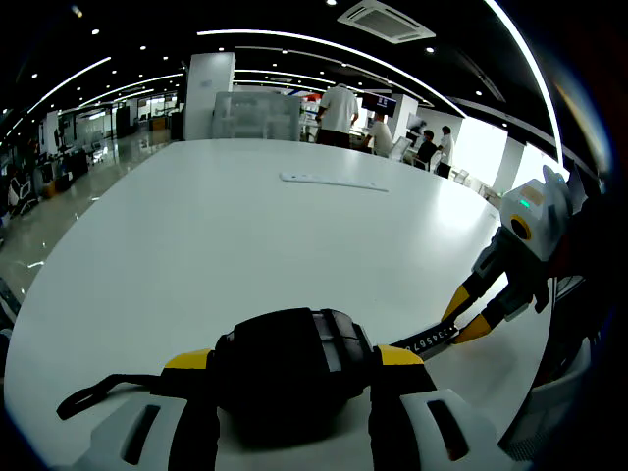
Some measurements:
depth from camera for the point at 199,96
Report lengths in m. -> The camera depth at the point at 199,96 is 3.121 metres.
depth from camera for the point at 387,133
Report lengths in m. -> The camera depth at the point at 387,133 is 2.767 metres.
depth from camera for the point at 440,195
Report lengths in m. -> The camera depth at the point at 440,195 is 0.691 metres.
